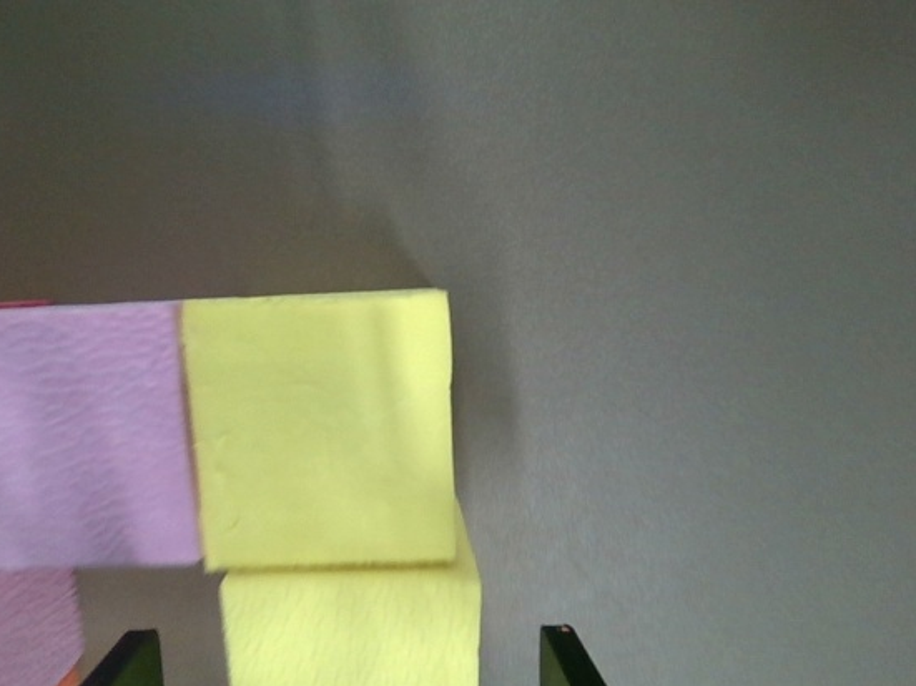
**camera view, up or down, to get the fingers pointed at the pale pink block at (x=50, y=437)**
up

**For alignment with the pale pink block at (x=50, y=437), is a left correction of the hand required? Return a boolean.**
true

